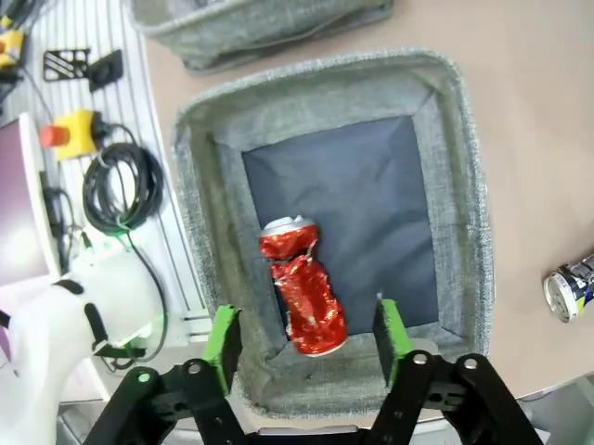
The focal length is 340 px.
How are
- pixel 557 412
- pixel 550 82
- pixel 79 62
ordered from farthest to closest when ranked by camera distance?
pixel 557 412, pixel 79 62, pixel 550 82

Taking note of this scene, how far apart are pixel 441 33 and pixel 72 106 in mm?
598

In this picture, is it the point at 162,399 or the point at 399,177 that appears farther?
the point at 399,177

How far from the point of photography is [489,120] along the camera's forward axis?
10.63 inches

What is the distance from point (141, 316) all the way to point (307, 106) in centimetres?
40.2

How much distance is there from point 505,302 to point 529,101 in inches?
8.10

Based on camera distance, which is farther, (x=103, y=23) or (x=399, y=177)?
(x=103, y=23)

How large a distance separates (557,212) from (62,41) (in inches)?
32.52

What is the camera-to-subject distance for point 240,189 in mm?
315

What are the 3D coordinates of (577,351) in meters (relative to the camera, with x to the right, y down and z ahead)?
(0.346, 0.151, 0.291)

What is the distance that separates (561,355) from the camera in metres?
0.297

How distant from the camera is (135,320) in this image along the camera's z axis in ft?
1.526

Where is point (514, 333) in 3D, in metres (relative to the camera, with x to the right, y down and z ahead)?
(0.239, 0.114, 0.304)

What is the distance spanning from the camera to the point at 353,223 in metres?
0.307

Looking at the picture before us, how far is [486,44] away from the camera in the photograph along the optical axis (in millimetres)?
253

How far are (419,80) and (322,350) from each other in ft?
0.836

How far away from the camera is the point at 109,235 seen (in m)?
0.495

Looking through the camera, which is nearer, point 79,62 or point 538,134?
point 538,134

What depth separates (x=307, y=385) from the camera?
305 millimetres

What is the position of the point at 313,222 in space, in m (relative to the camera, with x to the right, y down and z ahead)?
(0.015, -0.006, 0.302)

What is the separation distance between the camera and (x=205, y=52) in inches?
9.85

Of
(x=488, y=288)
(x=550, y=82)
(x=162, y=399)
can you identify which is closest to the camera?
(x=162, y=399)

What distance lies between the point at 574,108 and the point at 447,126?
167 mm
